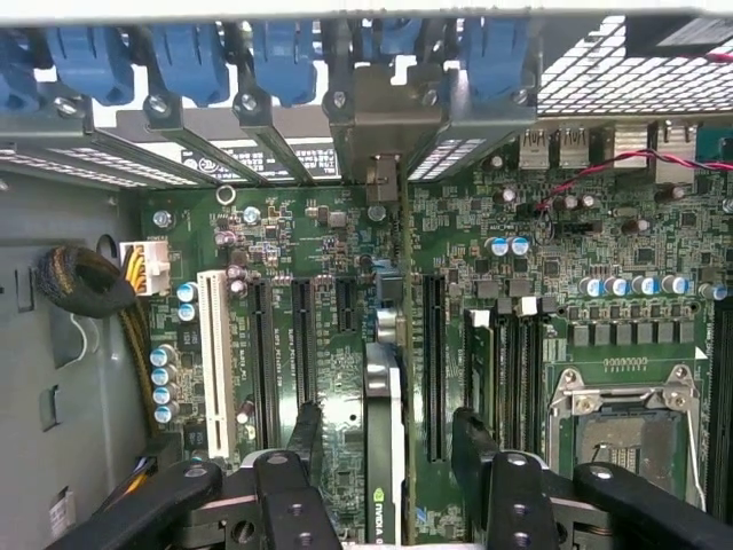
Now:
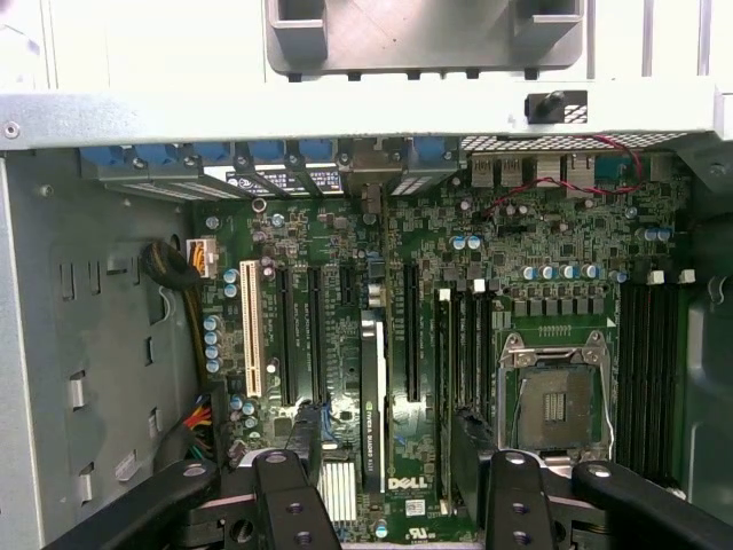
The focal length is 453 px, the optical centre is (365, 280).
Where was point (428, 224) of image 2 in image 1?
[457, 220]
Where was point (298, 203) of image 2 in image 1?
[279, 192]
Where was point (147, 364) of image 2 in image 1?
[48, 428]
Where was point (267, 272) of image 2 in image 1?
[236, 286]
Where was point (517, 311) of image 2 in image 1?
[576, 338]
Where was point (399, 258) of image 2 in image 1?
[416, 267]
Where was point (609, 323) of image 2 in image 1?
[699, 354]
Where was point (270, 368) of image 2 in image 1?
[241, 417]
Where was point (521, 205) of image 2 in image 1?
[585, 195]
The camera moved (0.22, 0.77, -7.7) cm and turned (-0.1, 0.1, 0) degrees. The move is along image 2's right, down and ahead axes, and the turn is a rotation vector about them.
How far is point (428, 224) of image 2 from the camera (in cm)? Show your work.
In image 1: (457, 220)
Lens distortion: small
Corrected for the turn = (457, 220) rotated by (0.1, -0.1, 0) degrees = (456, 219)
Disparity in x = 456 − 428 = 28 px
Pixels from centre = 456 − 365 = 91 px
Depth = (focal length × move right − pixels from centre × move ahead) ÷ disparity = (453 × 0.22 − 91 × (-7.7)) ÷ 28 = (99.66 − (-700.7)) ÷ 28 = 800.36 ÷ 28 = 28.6 cm
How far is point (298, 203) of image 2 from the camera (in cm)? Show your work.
In image 1: (279, 192)
Lens distortion: small
Corrected for the turn = (279, 192) rotated by (0.1, -0.1, 0) degrees = (278, 191)
Disparity in x = 278 − 298 = -20 px
Pixels from centre = 278 − 365 = -87 px
Depth = (focal length × move right − pixels from centre × move ahead) ÷ disparity = (453 × 0.22 − (-87) × (-7.7)) ÷ (-20) = (99.66 − 669.9) ÷ (-20) = -570.24 ÷ (-20) = 28.5 cm
